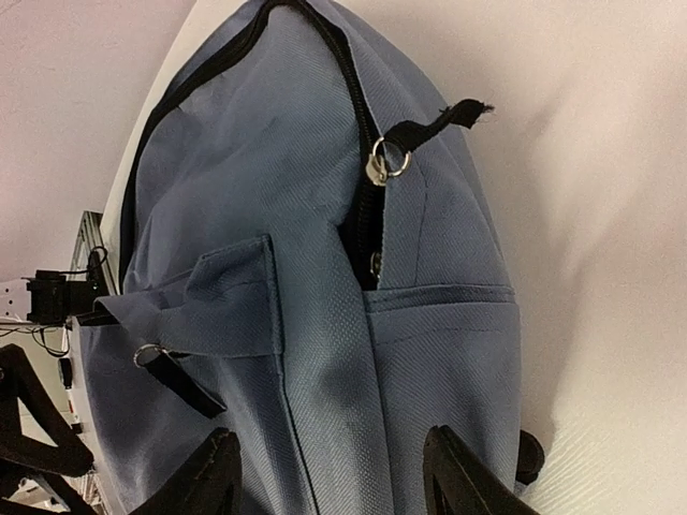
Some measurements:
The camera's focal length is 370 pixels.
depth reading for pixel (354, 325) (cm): 11.7
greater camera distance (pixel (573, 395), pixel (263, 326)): pixel (573, 395)
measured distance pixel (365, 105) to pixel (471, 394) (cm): 11.1
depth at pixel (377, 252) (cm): 12.2
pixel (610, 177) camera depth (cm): 15.6
